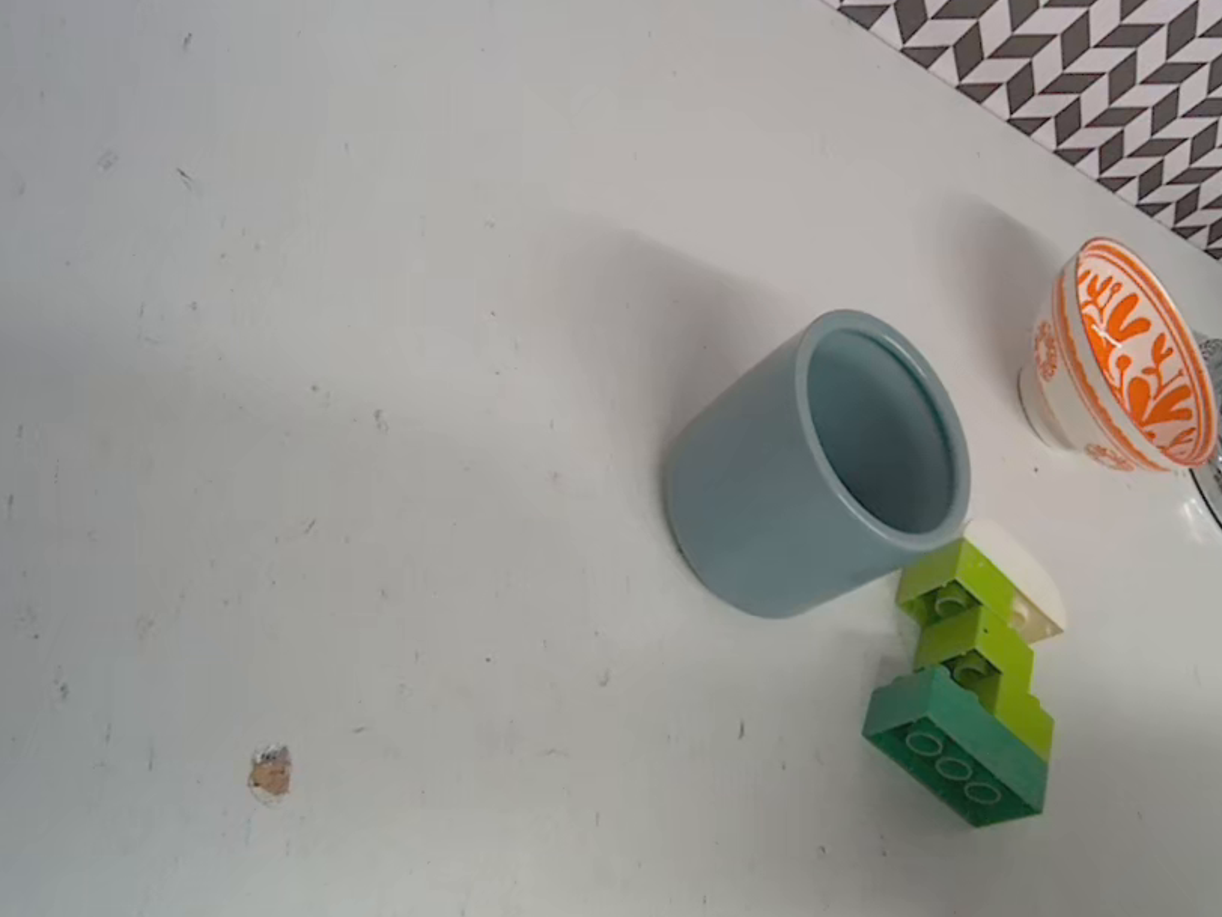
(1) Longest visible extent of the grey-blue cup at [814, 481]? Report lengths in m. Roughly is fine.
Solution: 0.10
